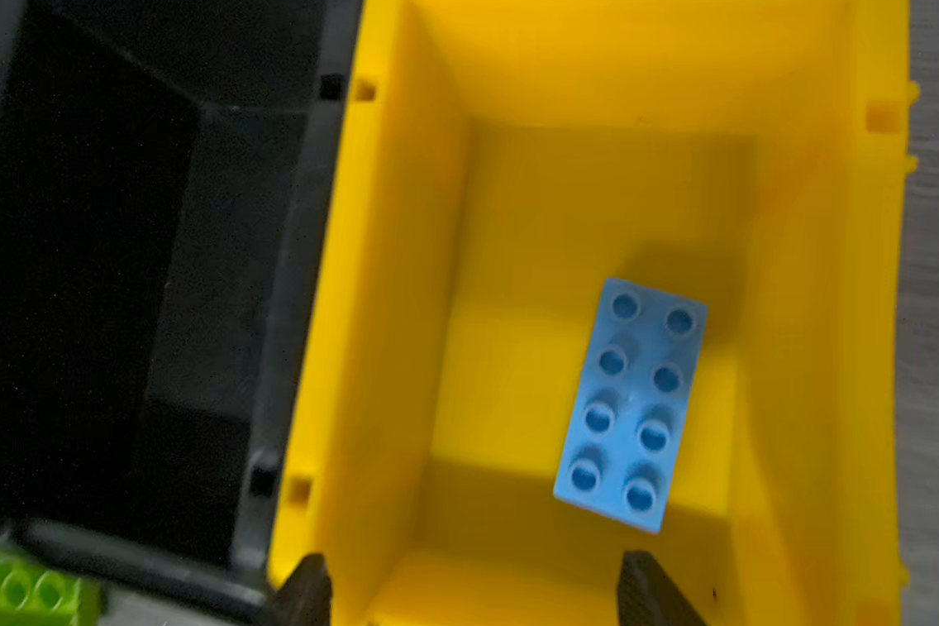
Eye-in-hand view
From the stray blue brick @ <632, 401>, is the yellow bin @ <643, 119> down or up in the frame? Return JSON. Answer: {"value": "up"}
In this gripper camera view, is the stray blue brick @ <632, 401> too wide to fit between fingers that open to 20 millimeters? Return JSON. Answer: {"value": true}
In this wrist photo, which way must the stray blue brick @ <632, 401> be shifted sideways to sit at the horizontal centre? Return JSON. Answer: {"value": "left"}
